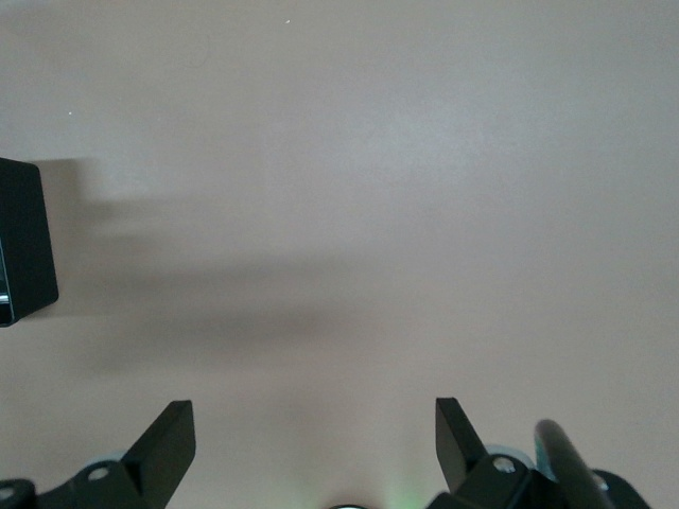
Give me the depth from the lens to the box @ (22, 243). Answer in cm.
59 cm
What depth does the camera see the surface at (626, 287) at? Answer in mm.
632 mm
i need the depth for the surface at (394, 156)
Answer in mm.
619 mm
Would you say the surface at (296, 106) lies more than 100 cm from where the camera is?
No
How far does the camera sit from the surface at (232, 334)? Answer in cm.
67 cm
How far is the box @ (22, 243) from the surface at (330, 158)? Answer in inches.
18 in
